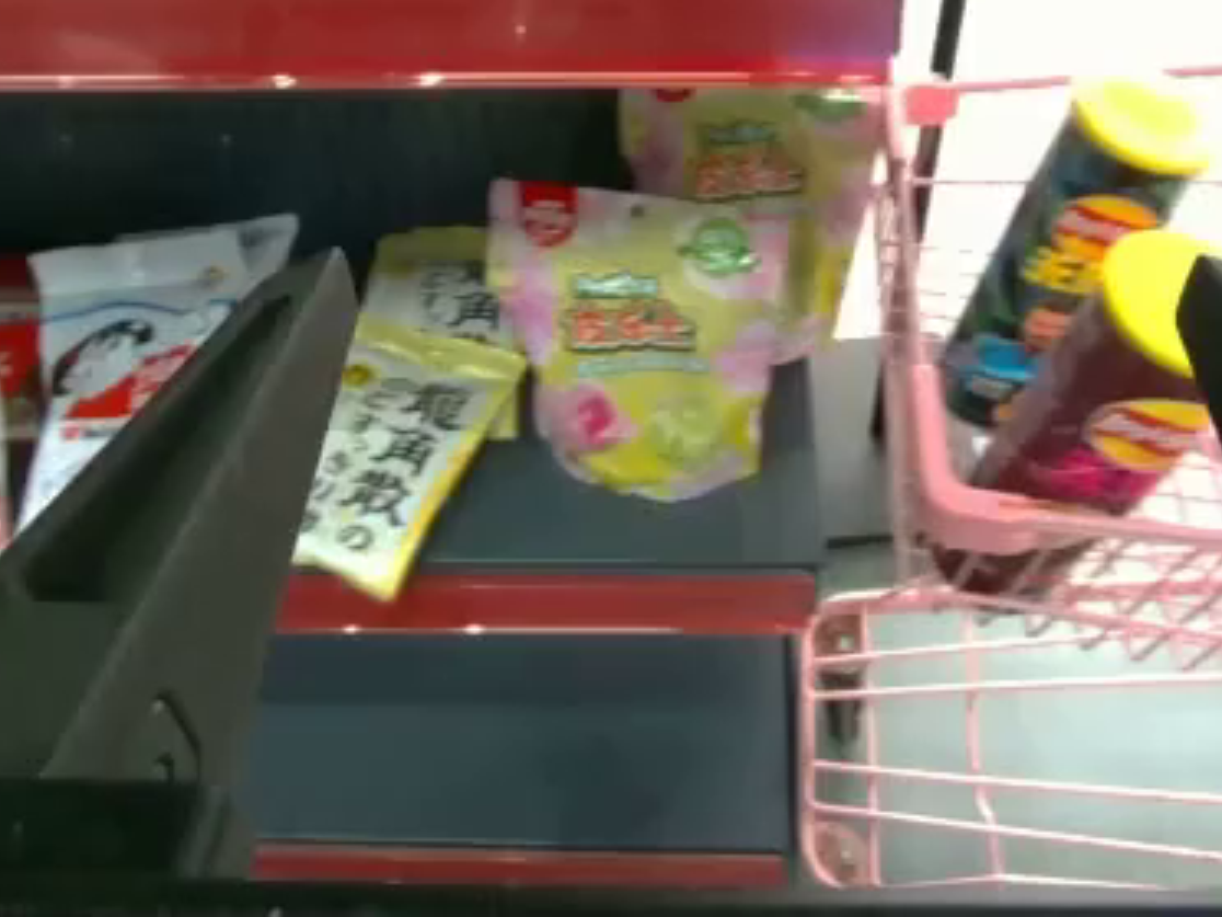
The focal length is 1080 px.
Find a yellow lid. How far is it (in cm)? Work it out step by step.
Position in the image: (1138, 123)
Opposite edges: (1085, 128), (1197, 128)
Apparent size = 1197 - 1085 = 112 px
Physical size ~ 4.8 cm
Distance from the camera = focal length * physical size / apparent size = 1080 * 4.8 / 112 = 46.3 cm
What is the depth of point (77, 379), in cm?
70.5
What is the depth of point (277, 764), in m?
0.951
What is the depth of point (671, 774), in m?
0.936
